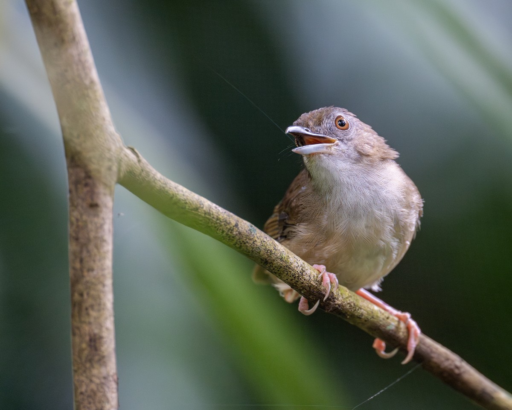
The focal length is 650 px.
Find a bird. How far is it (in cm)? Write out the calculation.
Location: (347, 210)
Endpoints: (328, 108), (382, 356)
Size in the image = sqrt((382 - 328)^2 + (356 - 108)^2) = 254 px
Actual size ≈ 9.3 cm
Depth = focal length * actual size / size in the image = 650 * 9.3 / 254 = 23.8 cm
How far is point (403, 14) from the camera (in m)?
0.212
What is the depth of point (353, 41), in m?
0.208
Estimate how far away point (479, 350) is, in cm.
21.6
